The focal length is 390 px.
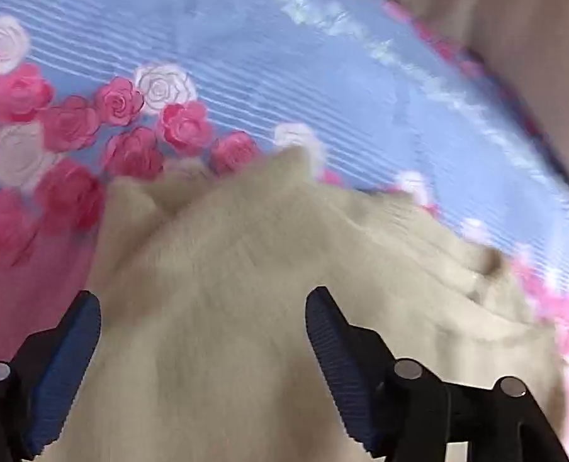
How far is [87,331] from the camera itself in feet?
0.311

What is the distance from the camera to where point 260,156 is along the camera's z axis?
0.693 feet

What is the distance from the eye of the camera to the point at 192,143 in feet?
0.631

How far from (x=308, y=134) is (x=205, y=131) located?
67mm

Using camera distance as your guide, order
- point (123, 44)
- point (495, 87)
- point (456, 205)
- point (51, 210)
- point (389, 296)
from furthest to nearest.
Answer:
point (495, 87)
point (456, 205)
point (389, 296)
point (123, 44)
point (51, 210)

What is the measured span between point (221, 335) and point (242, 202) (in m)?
0.066

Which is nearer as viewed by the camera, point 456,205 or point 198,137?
point 198,137

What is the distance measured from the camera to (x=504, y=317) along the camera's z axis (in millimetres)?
306

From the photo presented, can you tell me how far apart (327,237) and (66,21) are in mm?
192

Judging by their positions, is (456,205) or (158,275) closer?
(158,275)

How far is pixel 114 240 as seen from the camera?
0.160 metres

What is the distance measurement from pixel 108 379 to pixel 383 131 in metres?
0.235

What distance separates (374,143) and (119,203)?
0.176 m

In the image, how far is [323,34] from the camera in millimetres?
267

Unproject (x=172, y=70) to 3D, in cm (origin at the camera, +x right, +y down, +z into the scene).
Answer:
(-5.9, -8.9, 19.5)

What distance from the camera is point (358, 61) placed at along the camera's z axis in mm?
278

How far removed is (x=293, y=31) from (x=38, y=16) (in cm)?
17.2

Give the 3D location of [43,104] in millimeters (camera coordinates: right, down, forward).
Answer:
(-115, -61, 154)

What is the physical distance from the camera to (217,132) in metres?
0.201

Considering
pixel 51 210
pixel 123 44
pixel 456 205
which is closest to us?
pixel 51 210

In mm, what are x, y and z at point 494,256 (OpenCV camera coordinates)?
(193, 26, 316)

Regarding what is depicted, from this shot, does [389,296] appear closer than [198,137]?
No

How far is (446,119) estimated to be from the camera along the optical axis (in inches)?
12.68
